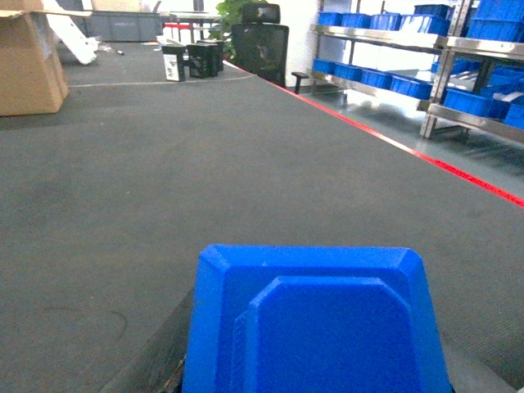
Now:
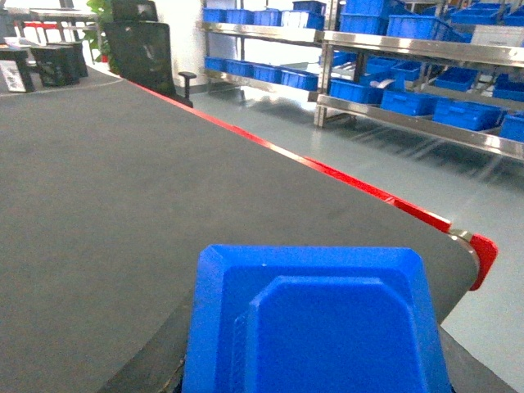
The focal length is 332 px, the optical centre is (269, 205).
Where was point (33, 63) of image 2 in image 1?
[186, 57]
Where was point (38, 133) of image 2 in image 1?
[195, 115]
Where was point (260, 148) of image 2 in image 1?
[390, 146]
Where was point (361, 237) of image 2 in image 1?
[504, 238]
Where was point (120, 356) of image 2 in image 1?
hidden
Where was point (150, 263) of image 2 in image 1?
[307, 227]
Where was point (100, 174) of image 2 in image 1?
[250, 153]
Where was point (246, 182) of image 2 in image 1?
[381, 174]
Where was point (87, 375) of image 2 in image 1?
hidden
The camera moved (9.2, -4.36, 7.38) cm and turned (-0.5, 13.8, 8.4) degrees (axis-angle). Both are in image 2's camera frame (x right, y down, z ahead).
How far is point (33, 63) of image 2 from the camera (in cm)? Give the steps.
In image 1: (186, 57)
Lens distortion: small
Without the rotation = (186, 57) rotated by (0.5, -13.8, -8.4) degrees = (69, 59)
Shift in x = 69 - 33 = 36 px
Pixels from centre = 69 - 269 = -200 px
Depth = (focal length * move right - pixels from centre * move ahead) / shift = (332 * 9.2 - (-200) * 7.38) / 36 = (3054.4 - (-1476)) / 36 = 4530.4 / 36 = 125.8 cm
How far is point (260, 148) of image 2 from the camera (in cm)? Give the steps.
In image 1: (390, 146)
Lens distortion: small
Without the rotation = (390, 146) rotated by (0.5, -13.8, -8.4) degrees = (296, 136)
Shift in x = 296 - 260 = 36 px
Pixels from centre = 296 - 269 = 27 px
Depth = (focal length * move right - pixels from centre * move ahead) / shift = (332 * 9.2 - 27 * 7.38) / 36 = (3054.4 - 199.26) / 36 = 2855.14 / 36 = 79.3 cm
